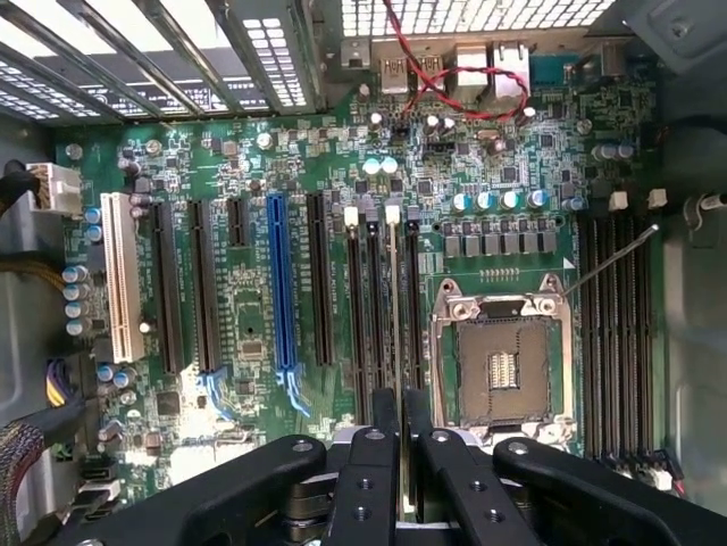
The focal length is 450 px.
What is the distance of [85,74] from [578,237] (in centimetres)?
24.5

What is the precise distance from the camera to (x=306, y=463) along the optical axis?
0.098 metres

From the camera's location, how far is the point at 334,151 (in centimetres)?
23.9

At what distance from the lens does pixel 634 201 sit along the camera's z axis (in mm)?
230

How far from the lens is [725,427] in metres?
0.211

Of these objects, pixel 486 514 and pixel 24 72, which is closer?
pixel 486 514

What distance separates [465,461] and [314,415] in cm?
16.1

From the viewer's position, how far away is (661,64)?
0.235 m

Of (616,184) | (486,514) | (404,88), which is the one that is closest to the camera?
(486,514)

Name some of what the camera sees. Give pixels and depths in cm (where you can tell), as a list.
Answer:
- ram [398, 341]
- open CPU socket [500, 364]: 24.4 cm

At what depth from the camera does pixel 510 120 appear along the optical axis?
239 mm

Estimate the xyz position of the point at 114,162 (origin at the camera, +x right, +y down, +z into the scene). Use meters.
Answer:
(-0.132, -0.062, 0.236)

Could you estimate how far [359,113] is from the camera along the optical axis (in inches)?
9.37

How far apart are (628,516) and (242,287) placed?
7.93 inches

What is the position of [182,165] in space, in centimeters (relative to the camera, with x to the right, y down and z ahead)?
(-9.6, -6.0, 23.7)

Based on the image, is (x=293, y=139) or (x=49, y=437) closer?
(x=49, y=437)

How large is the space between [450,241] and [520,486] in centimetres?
15.2

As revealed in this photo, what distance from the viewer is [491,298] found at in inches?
9.44
